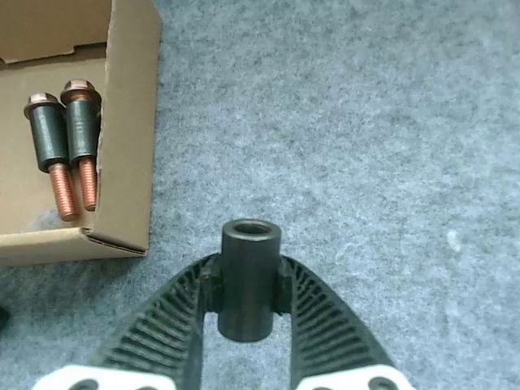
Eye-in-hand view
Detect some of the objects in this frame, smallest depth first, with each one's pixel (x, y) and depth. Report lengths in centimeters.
1. cardboard box: [113, 45], 16.8 cm
2. copper bolt: [59, 173], 19.4 cm
3. copper bolt: [82, 101], 19.9 cm

